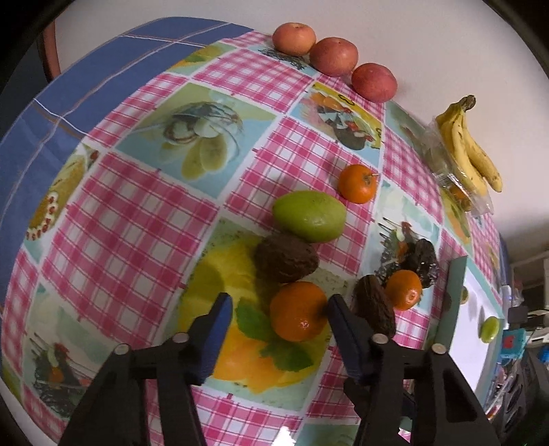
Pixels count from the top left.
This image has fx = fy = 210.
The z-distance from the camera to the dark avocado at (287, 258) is 122 mm.
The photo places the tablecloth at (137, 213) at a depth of 126 mm.
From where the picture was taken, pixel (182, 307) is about 121 mm away.
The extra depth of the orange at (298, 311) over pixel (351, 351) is 35 mm.
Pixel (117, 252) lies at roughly 115 mm from the camera.
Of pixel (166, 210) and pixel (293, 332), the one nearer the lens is pixel (293, 332).
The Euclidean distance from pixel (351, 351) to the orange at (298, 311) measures 41 mm.
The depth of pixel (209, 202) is 145 mm.
